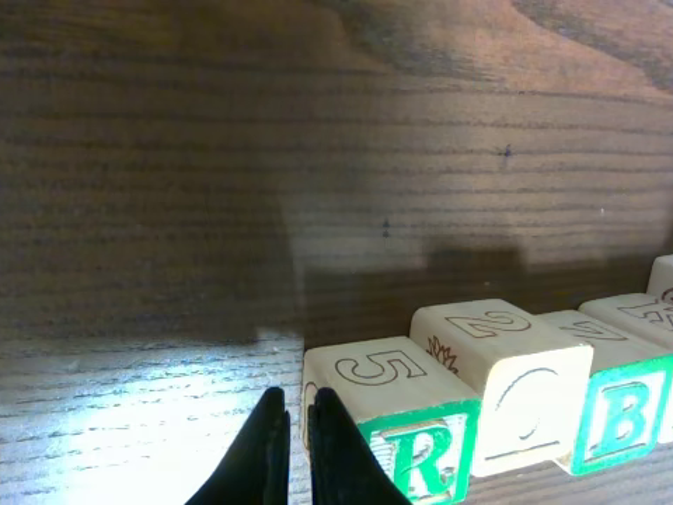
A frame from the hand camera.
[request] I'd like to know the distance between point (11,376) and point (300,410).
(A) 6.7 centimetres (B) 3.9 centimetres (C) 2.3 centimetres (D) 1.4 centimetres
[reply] (A)
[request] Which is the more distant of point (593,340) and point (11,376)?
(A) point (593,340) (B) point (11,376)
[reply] (A)
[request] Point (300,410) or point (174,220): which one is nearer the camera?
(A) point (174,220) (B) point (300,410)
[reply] (A)
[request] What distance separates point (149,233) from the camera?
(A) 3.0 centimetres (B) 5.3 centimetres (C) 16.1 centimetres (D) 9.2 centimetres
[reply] (D)
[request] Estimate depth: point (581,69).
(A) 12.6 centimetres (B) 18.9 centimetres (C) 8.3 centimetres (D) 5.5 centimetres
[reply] (A)
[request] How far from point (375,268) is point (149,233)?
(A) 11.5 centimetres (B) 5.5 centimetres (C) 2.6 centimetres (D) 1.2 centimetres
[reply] (B)
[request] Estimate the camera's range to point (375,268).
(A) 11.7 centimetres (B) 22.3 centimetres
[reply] (A)
